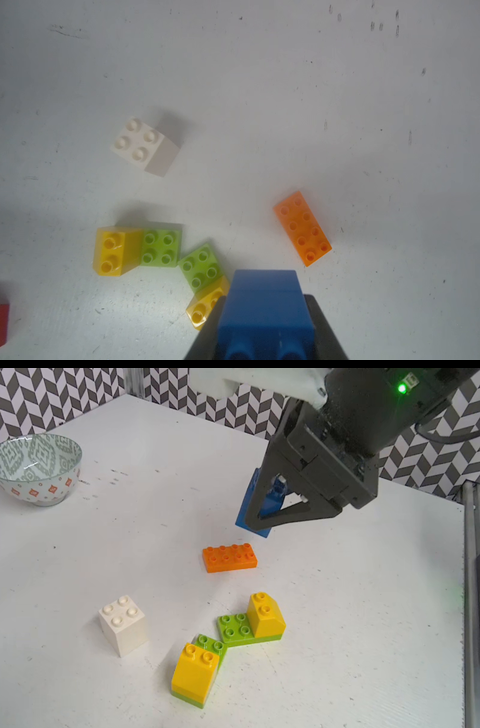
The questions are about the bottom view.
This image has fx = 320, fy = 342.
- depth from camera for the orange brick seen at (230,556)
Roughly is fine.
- Approx. 39 cm
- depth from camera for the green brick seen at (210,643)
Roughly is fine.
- Approx. 29 cm
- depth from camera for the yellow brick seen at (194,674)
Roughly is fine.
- Approx. 25 cm
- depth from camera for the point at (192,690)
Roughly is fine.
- Approx. 25 cm
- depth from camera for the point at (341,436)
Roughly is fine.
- Approx. 22 cm
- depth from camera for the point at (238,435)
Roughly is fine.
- Approx. 64 cm
